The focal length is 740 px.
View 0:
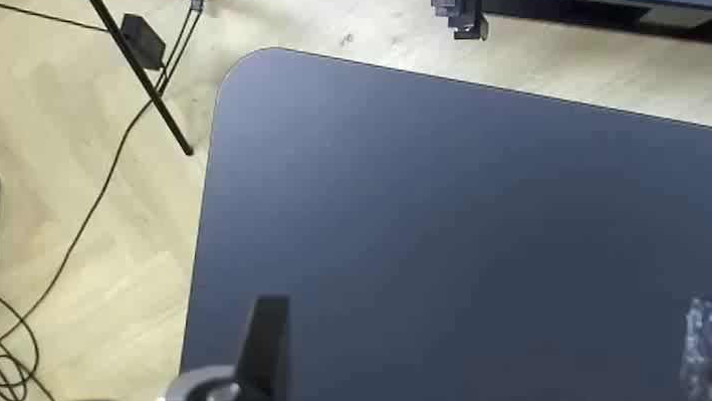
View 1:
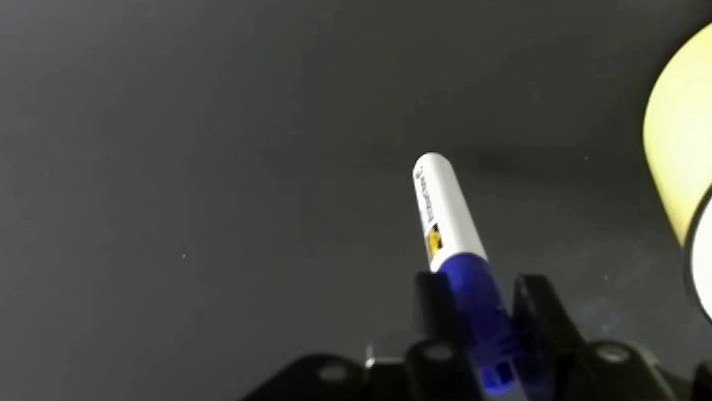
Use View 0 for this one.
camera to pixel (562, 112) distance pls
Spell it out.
fifty-seven centimetres
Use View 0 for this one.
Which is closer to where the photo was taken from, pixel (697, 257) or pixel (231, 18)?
pixel (697, 257)
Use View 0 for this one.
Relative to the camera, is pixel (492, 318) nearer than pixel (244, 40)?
yes
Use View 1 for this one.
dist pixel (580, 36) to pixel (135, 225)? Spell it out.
twenty-one centimetres
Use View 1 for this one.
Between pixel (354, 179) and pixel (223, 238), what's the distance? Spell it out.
seven centimetres
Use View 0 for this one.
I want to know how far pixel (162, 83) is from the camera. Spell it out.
one hundred fifty-two centimetres
